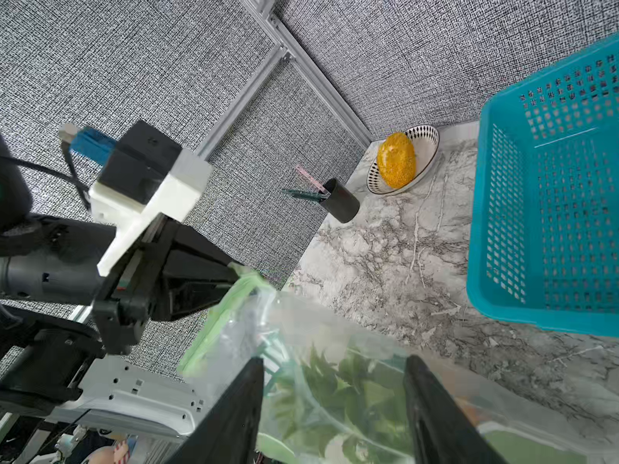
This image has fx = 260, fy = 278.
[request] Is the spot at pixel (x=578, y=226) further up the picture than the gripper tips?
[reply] Yes.
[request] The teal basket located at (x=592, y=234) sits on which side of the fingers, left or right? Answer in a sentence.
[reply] Horizontally, the teal basket is offset from the gripper to the right.
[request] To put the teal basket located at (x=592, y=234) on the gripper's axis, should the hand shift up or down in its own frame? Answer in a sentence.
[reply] In the end effector's frame, the vertical direction toward the teal basket located at (x=592, y=234) is down.
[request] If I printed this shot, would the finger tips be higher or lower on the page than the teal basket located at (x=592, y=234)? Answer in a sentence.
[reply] In the shot, the finger tips appear lower than the teal basket located at (x=592, y=234).
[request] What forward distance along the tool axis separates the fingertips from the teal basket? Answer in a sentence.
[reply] The fingertips would draw even with the teal basket after a forward move of 22.2 centimetres.
